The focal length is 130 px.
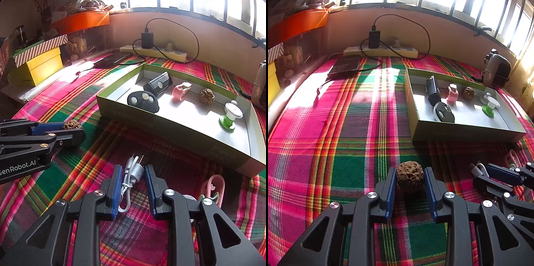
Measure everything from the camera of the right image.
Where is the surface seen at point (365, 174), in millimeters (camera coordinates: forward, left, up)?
(124, 37, -42)

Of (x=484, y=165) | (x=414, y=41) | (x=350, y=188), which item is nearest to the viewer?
(x=350, y=188)

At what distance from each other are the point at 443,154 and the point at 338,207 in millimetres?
130

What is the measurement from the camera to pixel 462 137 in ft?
0.51

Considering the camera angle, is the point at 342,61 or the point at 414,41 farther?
the point at 414,41

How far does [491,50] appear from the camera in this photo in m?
0.29

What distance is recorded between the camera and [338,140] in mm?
144

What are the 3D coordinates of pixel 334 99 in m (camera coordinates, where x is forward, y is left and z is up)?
(0.195, 0.119, 0.060)

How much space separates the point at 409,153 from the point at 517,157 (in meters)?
0.18

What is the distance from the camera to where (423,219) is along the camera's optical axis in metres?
0.10

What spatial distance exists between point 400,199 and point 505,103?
0.31 m

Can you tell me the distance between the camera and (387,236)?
3.35 inches

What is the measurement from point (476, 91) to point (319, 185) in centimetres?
34.7

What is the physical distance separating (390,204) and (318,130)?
0.462ft

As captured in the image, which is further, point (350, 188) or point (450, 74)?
point (450, 74)

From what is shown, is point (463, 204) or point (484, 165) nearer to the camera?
point (463, 204)

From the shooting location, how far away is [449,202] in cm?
6.7

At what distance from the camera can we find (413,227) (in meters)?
0.09

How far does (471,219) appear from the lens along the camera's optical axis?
58 mm

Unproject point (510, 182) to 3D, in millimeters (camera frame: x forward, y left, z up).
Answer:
(102, -133, -59)

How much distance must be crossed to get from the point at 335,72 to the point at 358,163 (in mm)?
226

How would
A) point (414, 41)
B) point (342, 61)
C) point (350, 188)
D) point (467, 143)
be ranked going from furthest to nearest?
point (414, 41), point (342, 61), point (467, 143), point (350, 188)

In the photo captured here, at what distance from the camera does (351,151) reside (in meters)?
0.14
